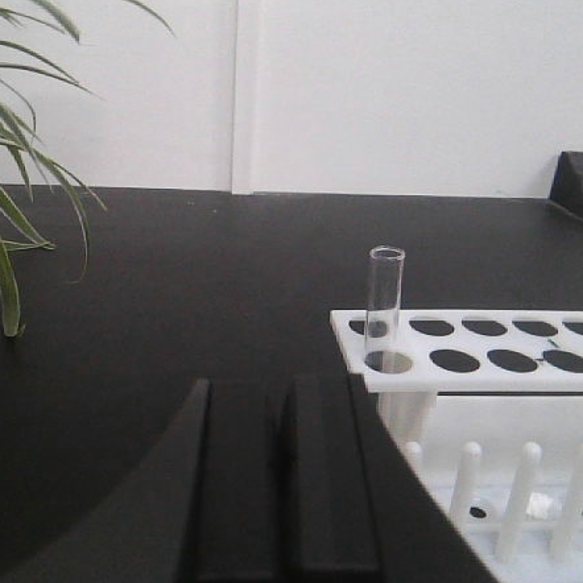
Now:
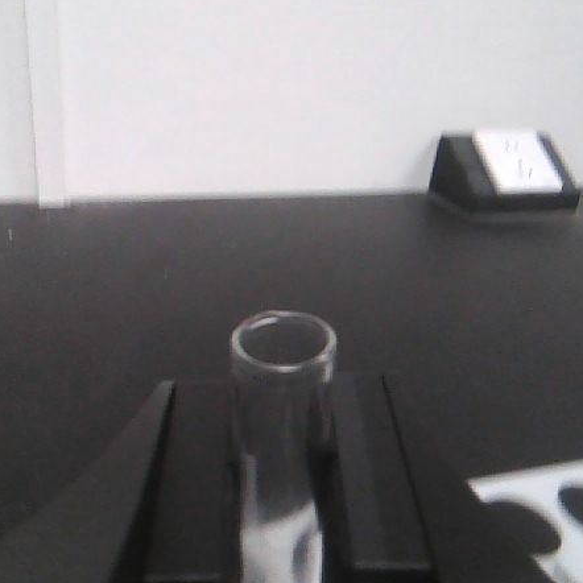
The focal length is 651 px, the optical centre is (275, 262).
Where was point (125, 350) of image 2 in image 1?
[298, 281]
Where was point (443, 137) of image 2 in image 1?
[563, 152]
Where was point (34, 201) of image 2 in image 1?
[228, 189]
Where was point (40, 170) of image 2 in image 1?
[234, 167]
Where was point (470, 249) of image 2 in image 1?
[577, 243]
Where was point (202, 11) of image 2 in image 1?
[363, 48]
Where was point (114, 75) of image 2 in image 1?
[293, 97]
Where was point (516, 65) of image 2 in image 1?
out of view
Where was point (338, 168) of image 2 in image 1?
[467, 175]
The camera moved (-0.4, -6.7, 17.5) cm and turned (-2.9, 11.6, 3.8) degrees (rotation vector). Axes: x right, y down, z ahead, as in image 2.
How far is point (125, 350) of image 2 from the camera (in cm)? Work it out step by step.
Same point in image 1: (298, 281)
Lens distortion: small
Corrected for the turn = (298, 281) rotated by (2.9, -11.6, -3.8) degrees = (165, 251)
Parallax in y = 251 - 350 = -99 px
Pixels from centre = 251 - 262 = -11 px
Depth = (focal length × move down - pixels from centre × move ahead) / parallax = (651 × (-6.7) - (-11) × 17.5) / (-99) = (-4361.7 - (-192.5)) / (-99) = -4169.2 / (-99) = 42.1 cm
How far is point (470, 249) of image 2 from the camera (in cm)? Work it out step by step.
Same point in image 1: (577, 243)
Lens distortion: small
Corrected for the turn = (577, 243) rotated by (2.9, -11.6, -3.8) degrees = (427, 198)
Parallax in y = 198 - 249 = -51 px
Pixels from centre = 198 - 262 = -64 px
Depth = (focal length × move down - pixels from centre × move ahead) / parallax = (651 × (-6.7) - (-64) × 17.5) / (-51) = (-4361.7 - (-1120)) / (-51) = -3241.7 / (-51) = 63.6 cm
